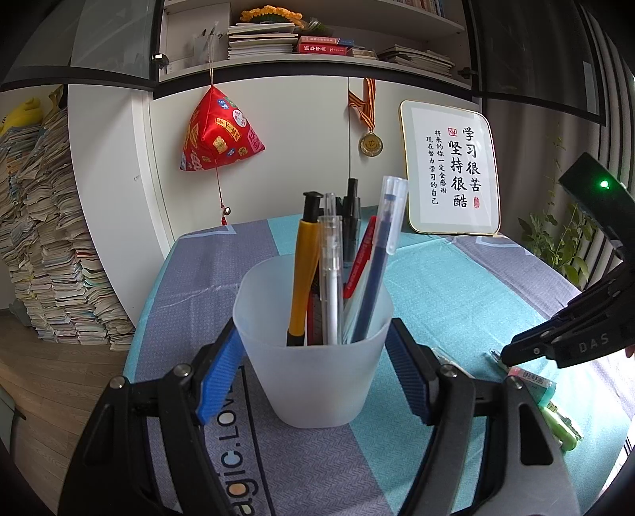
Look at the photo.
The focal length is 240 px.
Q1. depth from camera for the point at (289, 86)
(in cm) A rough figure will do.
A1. Approx. 49 cm

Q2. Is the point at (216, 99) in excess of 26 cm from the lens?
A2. Yes

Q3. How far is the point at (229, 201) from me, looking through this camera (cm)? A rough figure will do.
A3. Approx. 60 cm

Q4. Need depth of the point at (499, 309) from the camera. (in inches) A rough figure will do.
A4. Approx. 8 in

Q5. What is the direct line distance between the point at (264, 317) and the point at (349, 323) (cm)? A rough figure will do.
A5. Approx. 5 cm

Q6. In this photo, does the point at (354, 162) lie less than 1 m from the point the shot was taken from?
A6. Yes

